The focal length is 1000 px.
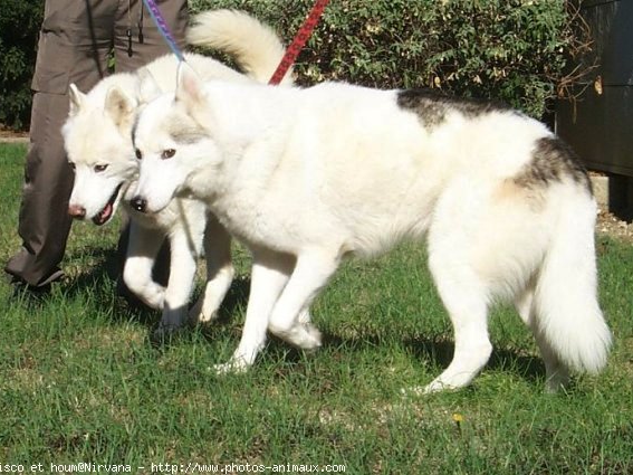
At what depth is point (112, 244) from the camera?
8.00 meters

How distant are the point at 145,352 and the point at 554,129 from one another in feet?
27.5

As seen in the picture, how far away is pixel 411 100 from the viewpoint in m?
4.55

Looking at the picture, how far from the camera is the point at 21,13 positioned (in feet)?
54.5

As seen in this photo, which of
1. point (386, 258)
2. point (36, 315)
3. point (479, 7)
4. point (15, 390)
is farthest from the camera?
point (479, 7)

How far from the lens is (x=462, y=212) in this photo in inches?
166

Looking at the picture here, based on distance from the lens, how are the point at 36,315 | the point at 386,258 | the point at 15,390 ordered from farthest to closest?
1. the point at 386,258
2. the point at 36,315
3. the point at 15,390

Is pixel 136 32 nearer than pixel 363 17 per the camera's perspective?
Yes

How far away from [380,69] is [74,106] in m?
5.65

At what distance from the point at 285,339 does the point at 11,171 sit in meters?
8.62

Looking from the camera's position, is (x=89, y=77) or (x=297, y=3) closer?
(x=89, y=77)

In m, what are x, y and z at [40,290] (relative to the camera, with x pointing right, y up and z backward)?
(-1.64, -0.31, -5.95)

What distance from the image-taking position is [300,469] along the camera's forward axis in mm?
3387

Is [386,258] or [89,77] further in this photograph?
[386,258]

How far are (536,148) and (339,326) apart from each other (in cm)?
171

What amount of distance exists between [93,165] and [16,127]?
13.5 metres

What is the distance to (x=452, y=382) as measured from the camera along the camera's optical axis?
168 inches

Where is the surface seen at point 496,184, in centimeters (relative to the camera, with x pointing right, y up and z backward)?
(75, 22, -419)

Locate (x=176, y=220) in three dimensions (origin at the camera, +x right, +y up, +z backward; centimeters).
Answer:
(-75, 9, -537)

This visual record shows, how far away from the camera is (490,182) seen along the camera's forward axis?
420 cm

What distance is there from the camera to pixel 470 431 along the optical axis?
369 centimetres

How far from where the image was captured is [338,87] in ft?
15.5

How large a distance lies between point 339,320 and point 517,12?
5.75m
